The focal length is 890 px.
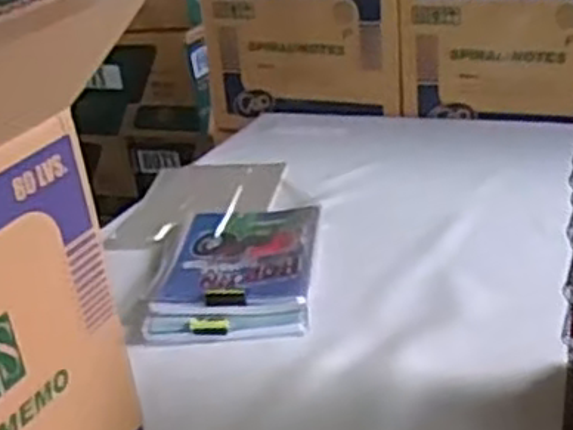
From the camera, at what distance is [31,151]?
20.65 inches

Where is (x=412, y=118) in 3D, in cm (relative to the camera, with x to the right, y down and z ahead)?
(20.1, -15.2, 142.2)

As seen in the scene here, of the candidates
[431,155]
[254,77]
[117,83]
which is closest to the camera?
[431,155]

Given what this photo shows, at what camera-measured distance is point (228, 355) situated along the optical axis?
823mm

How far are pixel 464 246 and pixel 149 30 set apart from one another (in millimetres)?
1828

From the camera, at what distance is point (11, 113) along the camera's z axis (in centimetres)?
49.9

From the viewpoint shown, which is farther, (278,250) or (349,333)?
(278,250)

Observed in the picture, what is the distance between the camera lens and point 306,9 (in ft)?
4.722

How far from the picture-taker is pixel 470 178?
116.3 centimetres

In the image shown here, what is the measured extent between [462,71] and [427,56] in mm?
60

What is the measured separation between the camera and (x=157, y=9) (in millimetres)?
2598

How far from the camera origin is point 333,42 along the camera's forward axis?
4.739 feet

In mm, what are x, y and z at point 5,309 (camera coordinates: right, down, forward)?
(-163, 55, 516)

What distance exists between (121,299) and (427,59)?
0.682 m

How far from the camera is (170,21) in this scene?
2.626m

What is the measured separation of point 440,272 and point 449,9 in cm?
54.3

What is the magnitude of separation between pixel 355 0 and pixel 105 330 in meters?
0.931

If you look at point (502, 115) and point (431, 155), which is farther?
point (502, 115)

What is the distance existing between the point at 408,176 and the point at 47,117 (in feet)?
2.394

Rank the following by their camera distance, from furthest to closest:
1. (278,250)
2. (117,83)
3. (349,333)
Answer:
(117,83)
(278,250)
(349,333)

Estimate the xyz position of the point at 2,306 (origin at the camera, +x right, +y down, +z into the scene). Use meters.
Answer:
(-0.164, 0.053, 0.515)

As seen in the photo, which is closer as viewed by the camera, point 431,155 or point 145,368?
point 145,368

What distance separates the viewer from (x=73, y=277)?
571 millimetres
